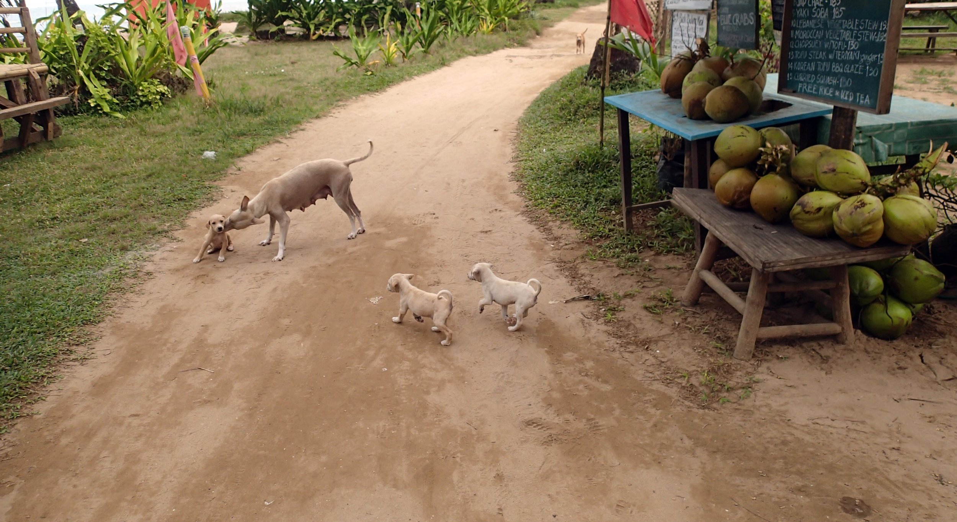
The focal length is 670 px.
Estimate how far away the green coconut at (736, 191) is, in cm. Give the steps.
Opposite edges: (715, 186), (753, 186)
True size: about 22.5 cm
Size in the image = 753 - 715 = 38 px
Depth = focal length * true size / size in the image = 670 * 22.5 / 38 = 396.7 cm
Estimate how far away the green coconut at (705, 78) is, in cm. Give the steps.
Opposite edges: (682, 90), (723, 82)
True size: about 28.8 cm
Size in the image = sqrt((723 - 682)^2 + (90 - 82)^2) = 42 px
Depth = focal length * true size / size in the image = 670 * 28.8 / 42 = 459.4 cm
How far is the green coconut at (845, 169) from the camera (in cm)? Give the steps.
Opposite edges: (814, 171), (869, 171)
True size: about 28.6 cm
Size in the image = 869 - 814 = 55 px
Depth = focal length * true size / size in the image = 670 * 28.6 / 55 = 348.4 cm
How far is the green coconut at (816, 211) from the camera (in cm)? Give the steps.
Opposite edges: (791, 223), (843, 198)
True size: about 29.5 cm
Size in the image = sqrt((843 - 791)^2 + (223 - 198)^2) = 58 px
Depth = focal length * true size / size in the image = 670 * 29.5 / 58 = 340.8 cm
